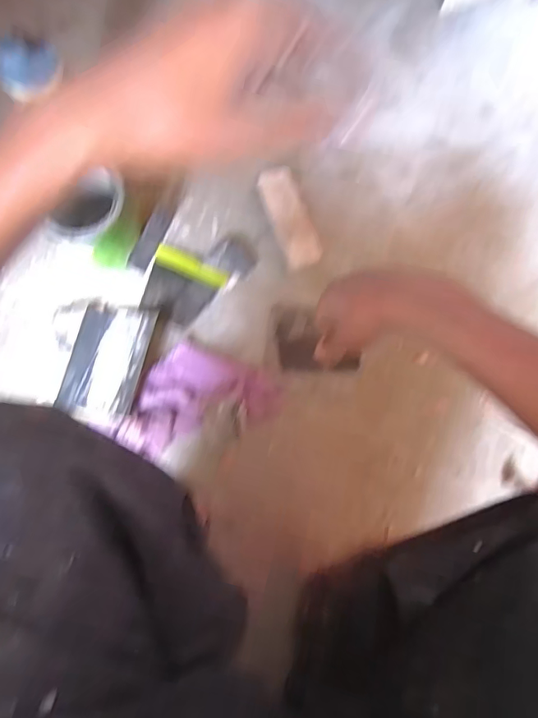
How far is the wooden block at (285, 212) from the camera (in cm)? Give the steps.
Endpoints: (270, 168), (308, 267)
True span ≈ 14.7 cm
Apparent span = √((308 − 270)² + (267 − 168)²) = 106 px
Focal length ≈ 500 px
Distance from the camera = focal length × true span ÷ apparent span = 500 × 14.7 ÷ 106 = 69.3 cm
